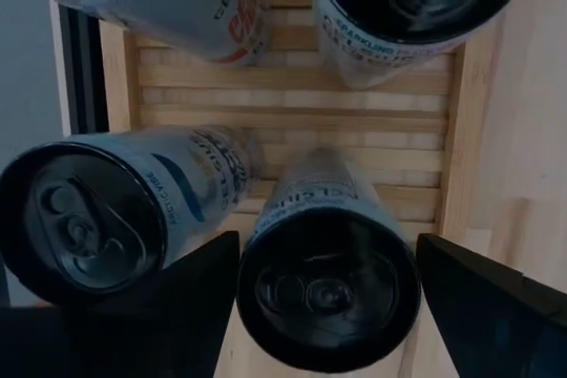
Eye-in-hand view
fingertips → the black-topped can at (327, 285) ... 0.5 inches
